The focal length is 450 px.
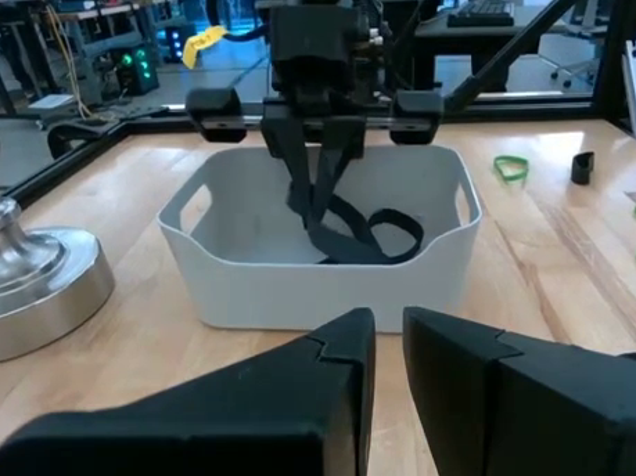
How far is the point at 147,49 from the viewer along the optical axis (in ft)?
13.267

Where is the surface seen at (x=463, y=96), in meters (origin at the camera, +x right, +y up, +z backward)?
(0.214, 0.208, -0.648)

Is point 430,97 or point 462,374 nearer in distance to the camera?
point 462,374

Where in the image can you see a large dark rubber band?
[366, 238]

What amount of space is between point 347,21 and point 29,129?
4.255 m

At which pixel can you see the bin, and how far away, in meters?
(215,288), 0.282 meters

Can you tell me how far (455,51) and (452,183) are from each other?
874mm

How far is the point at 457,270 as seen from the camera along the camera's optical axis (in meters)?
0.259

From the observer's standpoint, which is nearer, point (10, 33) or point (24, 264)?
point (24, 264)

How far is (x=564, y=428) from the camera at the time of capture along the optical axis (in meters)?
0.048

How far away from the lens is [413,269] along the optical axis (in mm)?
253

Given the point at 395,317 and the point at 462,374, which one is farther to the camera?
the point at 395,317

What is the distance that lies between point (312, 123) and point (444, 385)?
0.883 feet

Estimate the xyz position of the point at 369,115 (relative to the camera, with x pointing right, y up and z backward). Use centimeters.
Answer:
(3.9, 9.2, -33.6)

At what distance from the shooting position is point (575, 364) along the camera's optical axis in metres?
0.058

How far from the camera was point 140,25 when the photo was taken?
13.654 feet

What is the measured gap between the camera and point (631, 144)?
1.774 ft

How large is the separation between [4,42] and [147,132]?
3.868 metres

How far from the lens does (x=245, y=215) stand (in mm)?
391
